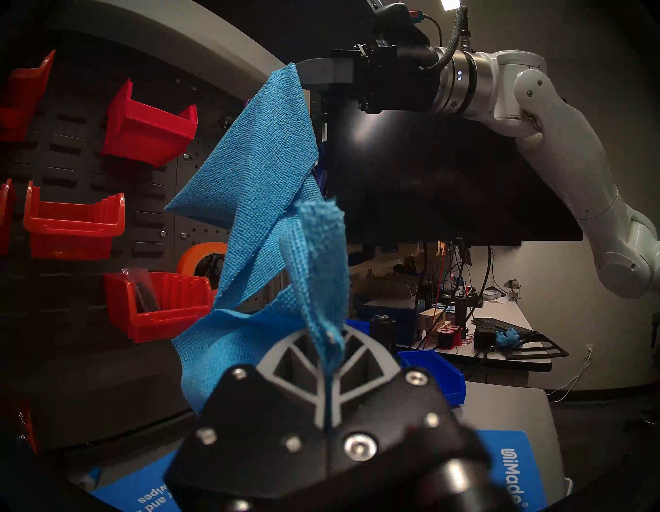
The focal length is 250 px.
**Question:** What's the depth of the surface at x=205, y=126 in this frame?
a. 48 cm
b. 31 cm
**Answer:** a

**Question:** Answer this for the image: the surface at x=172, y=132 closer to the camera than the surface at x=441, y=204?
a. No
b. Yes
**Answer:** b

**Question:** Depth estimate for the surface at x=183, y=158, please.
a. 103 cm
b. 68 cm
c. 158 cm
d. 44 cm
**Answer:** d

